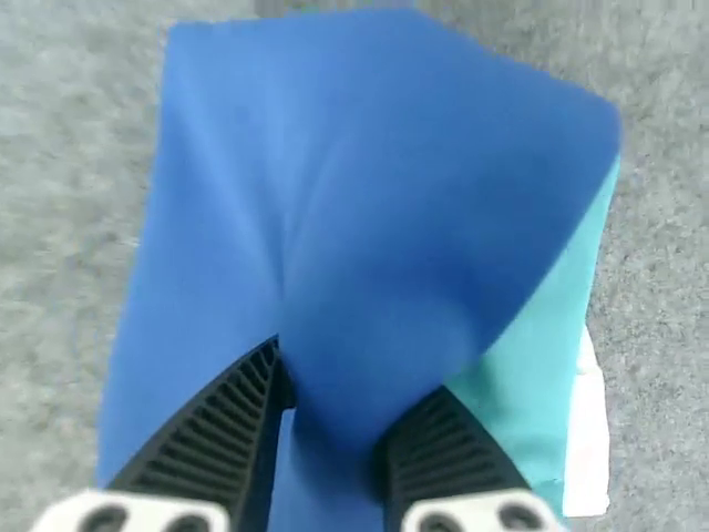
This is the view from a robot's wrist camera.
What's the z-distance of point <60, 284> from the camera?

~21.7 centimeters

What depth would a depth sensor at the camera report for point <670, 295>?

~24.8 centimeters

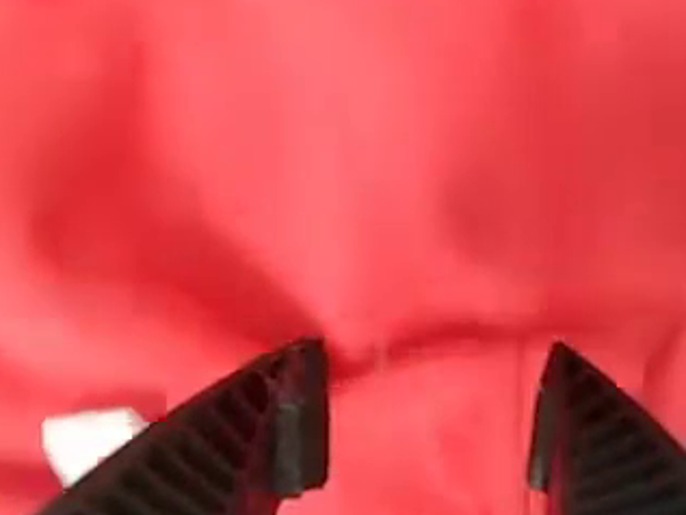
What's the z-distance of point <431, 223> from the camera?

~15.2 centimeters

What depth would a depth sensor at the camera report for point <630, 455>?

~10.8 centimeters

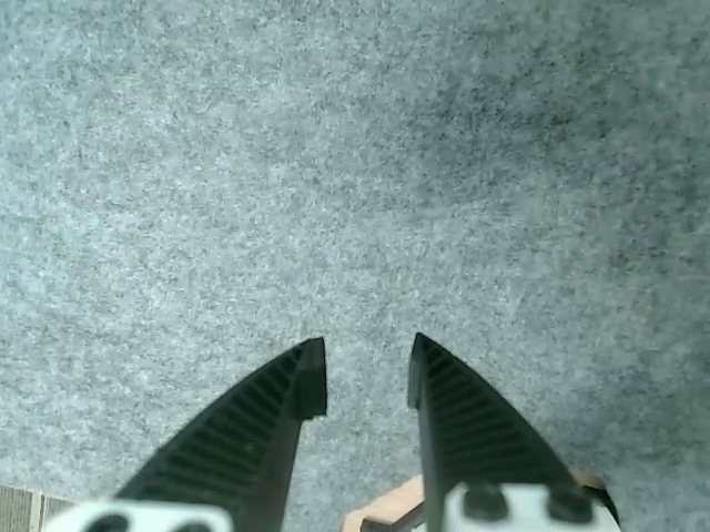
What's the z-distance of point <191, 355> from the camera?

~23.1 centimeters

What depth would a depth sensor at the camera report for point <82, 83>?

~19.6 centimeters

